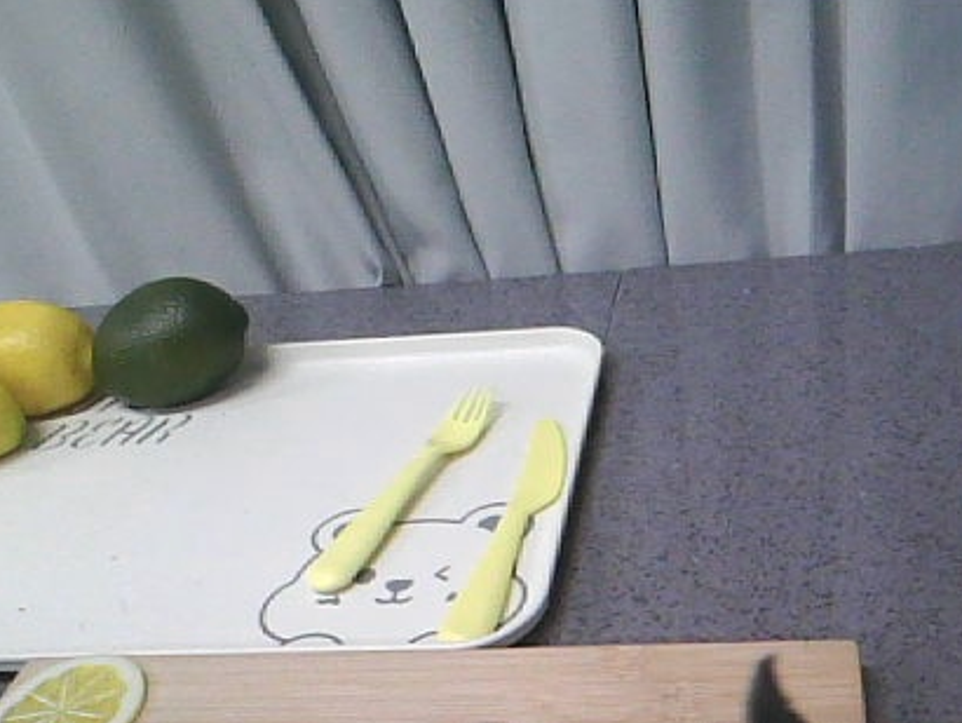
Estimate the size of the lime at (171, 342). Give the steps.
True size ≈ 6.9 cm
Endpoints: (171, 278), (171, 404)
Size in pixels = 404 - 278 = 126 px
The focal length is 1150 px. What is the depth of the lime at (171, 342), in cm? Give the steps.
Depth = focal length * true size / size in pixels = 1150 * 6.9 / 126 = 63.0 cm
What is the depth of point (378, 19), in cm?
66.9
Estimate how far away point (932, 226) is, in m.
0.705
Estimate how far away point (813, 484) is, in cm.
52.3
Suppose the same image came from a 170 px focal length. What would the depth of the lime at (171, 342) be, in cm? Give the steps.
Depth = focal length * true size / size in pixels = 170 * 6.9 / 126 = 9.3 cm
